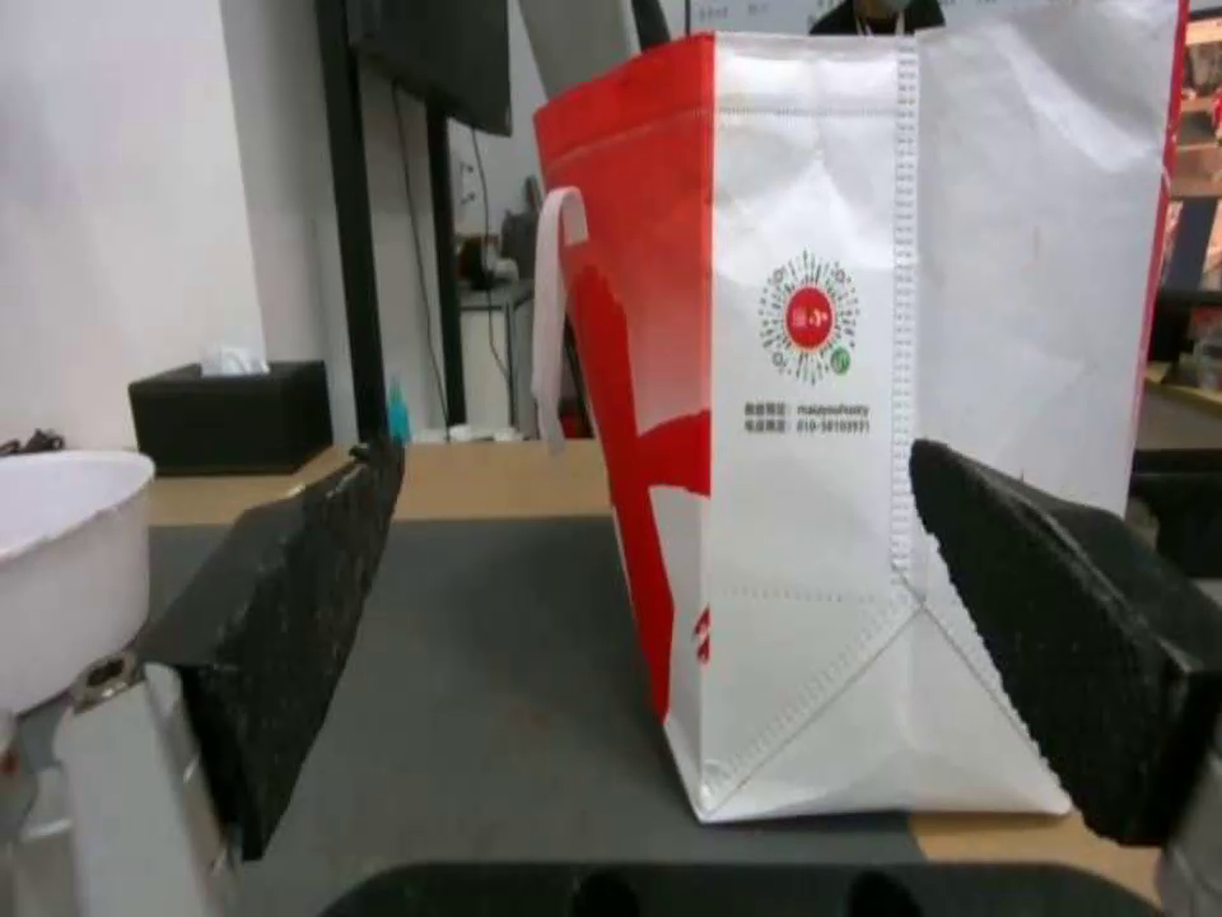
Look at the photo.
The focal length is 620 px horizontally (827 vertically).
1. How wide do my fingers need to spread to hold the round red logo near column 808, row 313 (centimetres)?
2.2
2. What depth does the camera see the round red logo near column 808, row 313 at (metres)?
0.288
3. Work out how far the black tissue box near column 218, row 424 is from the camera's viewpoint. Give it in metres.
0.782
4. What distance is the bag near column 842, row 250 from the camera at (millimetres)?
286
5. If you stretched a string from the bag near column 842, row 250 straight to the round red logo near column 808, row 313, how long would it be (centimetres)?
2.7
